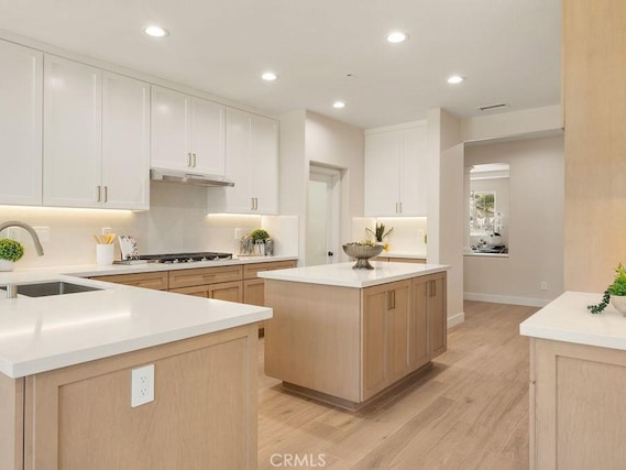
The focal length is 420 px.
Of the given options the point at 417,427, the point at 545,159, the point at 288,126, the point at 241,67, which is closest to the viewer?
the point at 417,427

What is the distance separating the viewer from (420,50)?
3.35 m

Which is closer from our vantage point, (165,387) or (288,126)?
(165,387)

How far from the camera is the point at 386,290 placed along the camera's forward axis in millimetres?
2946

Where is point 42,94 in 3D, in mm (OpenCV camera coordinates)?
(-2095, -1091, 3239)

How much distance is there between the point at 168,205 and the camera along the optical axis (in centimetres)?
447

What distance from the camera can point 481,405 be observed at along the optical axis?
9.55 feet

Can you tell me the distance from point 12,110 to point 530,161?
21.7ft

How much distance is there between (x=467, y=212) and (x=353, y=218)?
2.62 meters

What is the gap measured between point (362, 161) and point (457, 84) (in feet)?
6.69

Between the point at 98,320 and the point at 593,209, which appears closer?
the point at 98,320

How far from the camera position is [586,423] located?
133cm

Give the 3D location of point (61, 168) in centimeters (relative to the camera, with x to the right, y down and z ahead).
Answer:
(-202, -53, 336)

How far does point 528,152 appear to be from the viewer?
21.4ft

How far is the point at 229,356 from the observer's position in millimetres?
1480

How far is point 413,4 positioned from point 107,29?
2.16 metres

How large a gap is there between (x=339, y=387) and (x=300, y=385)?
35 cm

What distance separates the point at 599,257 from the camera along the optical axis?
2.16 meters

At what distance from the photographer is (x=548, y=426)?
139 cm

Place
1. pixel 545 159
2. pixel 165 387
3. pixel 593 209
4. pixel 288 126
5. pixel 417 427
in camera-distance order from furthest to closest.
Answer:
pixel 545 159, pixel 288 126, pixel 417 427, pixel 593 209, pixel 165 387

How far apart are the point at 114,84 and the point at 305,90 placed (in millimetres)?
1797

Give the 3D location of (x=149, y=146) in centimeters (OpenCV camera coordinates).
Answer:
(-155, -83, 394)

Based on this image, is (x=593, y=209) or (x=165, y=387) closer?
(x=165, y=387)
